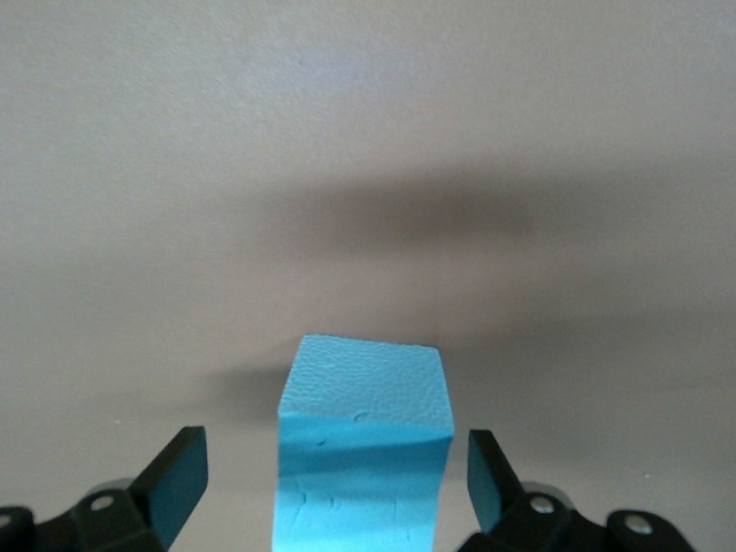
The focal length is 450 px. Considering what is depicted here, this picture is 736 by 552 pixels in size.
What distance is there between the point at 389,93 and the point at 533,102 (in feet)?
0.18

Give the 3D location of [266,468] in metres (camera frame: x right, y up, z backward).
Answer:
(-0.052, -0.095, -0.222)

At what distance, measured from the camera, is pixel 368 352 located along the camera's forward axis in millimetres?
192

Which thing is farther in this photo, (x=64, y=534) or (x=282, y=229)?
(x=282, y=229)

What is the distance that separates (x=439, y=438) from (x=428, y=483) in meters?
0.02

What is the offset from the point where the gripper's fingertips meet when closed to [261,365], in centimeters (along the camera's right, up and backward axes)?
(-3.9, 2.0, -4.1)

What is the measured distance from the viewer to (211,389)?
0.21 m

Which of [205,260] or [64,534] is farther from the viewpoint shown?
[205,260]

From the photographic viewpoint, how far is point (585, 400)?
0.673ft

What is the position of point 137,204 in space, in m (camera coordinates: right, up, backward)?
(-0.097, 0.031, -0.183)

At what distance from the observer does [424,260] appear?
188mm

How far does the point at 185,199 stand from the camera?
0.599 feet

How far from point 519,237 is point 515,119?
47mm

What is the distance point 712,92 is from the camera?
165 millimetres

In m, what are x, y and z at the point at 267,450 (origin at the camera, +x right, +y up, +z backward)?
(-0.051, -0.085, -0.218)

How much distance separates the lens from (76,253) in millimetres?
190

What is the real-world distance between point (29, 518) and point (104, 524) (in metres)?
0.02

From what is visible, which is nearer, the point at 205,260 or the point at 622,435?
the point at 205,260

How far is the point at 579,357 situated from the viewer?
7.82 inches

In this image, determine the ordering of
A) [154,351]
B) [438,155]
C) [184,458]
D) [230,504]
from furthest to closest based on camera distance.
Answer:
[230,504], [154,351], [438,155], [184,458]

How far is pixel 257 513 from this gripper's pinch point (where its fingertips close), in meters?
0.10

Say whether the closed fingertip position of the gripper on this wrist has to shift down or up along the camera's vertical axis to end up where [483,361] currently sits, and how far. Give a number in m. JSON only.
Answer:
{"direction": "up", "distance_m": 0.022}

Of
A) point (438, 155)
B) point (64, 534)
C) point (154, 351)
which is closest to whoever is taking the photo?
point (64, 534)

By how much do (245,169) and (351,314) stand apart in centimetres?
7.5

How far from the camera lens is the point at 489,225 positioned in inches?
7.18

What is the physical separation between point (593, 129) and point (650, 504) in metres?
0.19

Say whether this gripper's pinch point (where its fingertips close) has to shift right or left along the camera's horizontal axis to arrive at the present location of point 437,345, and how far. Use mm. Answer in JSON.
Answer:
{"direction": "right", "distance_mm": 41}
